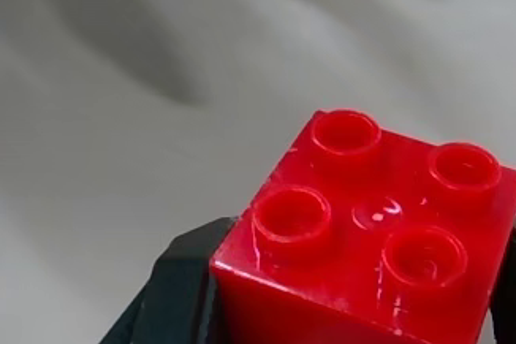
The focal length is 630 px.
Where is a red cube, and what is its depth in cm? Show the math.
Position in the image: (358, 267)
Endpoints: (223, 241), (483, 318)
Apparent size = sqrt((483 - 223)^2 + (318 - 241)^2) = 271 px
True size: about 3.2 cm
Depth = focal length * true size / apparent size = 630 * 3.2 / 271 = 7.4 cm
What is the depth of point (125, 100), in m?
0.152
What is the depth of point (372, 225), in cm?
8.0
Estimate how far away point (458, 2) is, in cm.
17.8
